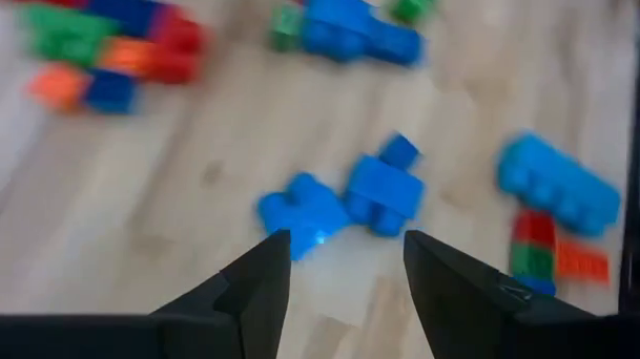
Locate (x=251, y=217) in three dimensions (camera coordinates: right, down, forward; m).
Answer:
(-0.061, 0.034, 0.303)

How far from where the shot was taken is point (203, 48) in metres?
0.328

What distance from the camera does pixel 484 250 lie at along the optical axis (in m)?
0.345

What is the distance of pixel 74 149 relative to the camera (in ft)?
0.929

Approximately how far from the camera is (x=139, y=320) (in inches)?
1.37

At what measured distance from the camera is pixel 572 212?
1.137ft

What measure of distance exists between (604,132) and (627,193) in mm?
78

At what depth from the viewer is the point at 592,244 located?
0.373 metres

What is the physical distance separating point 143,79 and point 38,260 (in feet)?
0.556

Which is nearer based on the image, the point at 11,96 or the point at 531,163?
the point at 11,96

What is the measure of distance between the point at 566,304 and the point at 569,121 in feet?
1.442

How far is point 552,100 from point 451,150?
0.533 ft

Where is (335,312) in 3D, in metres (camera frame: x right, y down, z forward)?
(0.014, 0.118, 0.300)

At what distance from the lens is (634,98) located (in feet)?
1.449

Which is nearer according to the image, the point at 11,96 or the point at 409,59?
the point at 11,96

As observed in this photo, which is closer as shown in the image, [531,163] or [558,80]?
[531,163]

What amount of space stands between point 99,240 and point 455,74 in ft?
1.283

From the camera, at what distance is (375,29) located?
0.352 metres

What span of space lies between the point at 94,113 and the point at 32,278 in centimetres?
14.0

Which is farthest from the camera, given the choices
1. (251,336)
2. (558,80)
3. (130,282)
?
(558,80)

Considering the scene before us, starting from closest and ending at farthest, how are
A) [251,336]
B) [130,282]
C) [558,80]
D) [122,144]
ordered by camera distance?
[251,336]
[130,282]
[122,144]
[558,80]

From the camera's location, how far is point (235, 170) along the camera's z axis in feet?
1.014

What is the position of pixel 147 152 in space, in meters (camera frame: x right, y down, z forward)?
(-0.151, -0.023, 0.296)
